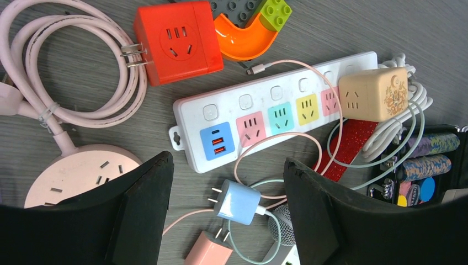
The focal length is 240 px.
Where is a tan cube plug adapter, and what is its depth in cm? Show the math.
Location: (372, 88)
Endpoints: (372, 69), (375, 121)
Span in pixels = √((375 - 372)² + (121 - 69)²) = 52 px
Actual span ≈ 6.2 cm
Depth = focal length × actual span / span in pixels = 240 × 6.2 / 52 = 28.6 cm
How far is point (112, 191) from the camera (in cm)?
8.6
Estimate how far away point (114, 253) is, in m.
0.073
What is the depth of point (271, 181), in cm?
31.7
